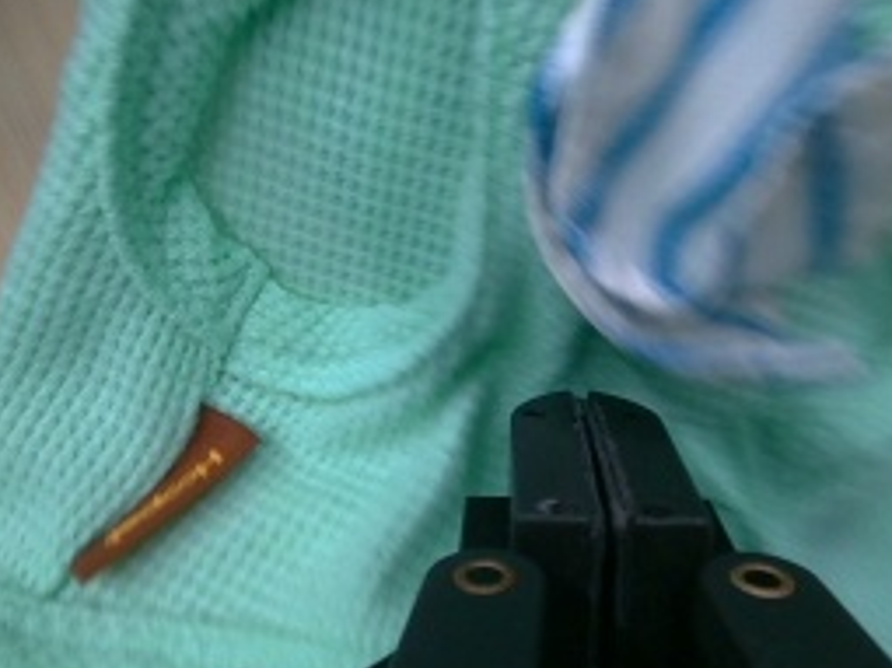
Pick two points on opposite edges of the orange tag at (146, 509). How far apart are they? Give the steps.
True size ≈ 2.8 cm
Edges: (78, 578), (237, 420)
Apparent size = √((237 - 78)² + (578 - 420)²) = 224 px
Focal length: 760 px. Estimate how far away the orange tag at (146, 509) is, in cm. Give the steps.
Distance = focal length · true size / apparent size = 760 · 2.8 / 224 = 9.5 cm
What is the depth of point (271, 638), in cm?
9.4
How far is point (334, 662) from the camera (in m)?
0.092
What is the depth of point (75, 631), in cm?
9.6
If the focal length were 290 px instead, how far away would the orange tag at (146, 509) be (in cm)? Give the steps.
Distance = focal length · true size / apparent size = 290 · 2.8 / 224 = 3.6 cm
